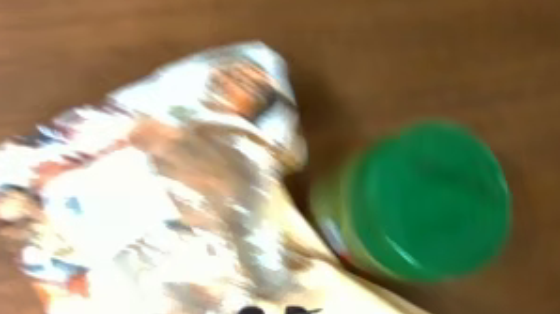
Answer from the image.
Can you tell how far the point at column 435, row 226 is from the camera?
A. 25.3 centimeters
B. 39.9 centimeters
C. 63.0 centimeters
A.
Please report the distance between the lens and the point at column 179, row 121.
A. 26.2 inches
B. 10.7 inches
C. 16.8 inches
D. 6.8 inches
B.
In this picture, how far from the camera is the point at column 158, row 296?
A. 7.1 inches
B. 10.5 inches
B.
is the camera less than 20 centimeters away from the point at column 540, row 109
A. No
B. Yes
A.
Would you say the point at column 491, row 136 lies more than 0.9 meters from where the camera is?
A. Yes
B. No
B.
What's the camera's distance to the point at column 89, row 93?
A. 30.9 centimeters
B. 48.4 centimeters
A.
